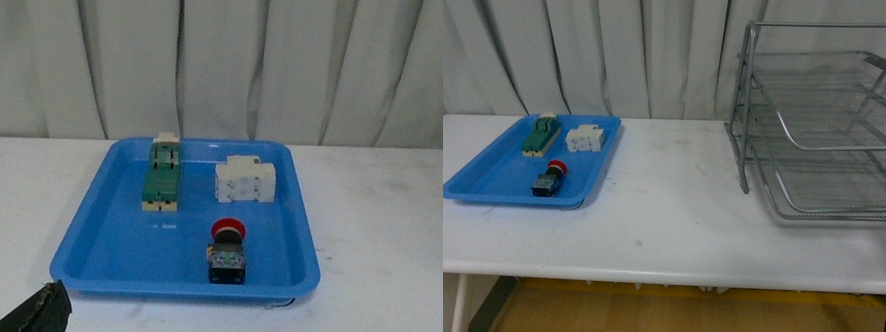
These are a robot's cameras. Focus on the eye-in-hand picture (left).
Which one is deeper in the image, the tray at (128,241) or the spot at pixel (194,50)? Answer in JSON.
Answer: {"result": "spot at pixel (194,50)"}
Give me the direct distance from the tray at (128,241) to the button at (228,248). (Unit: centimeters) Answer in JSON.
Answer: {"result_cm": 13}
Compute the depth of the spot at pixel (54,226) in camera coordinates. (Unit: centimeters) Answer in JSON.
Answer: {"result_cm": 55}
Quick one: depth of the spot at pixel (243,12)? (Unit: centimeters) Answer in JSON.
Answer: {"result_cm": 64}
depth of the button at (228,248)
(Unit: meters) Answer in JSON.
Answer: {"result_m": 0.48}
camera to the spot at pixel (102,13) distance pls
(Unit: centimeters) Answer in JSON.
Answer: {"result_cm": 64}
